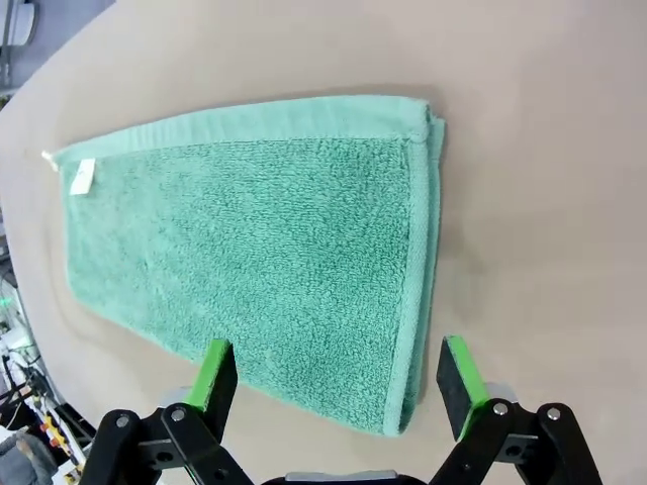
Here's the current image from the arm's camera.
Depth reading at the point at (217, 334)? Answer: ~0.229 m
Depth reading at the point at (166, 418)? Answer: ~0.087 m
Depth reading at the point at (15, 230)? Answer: ~0.473 m
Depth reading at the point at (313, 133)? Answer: ~0.166 m
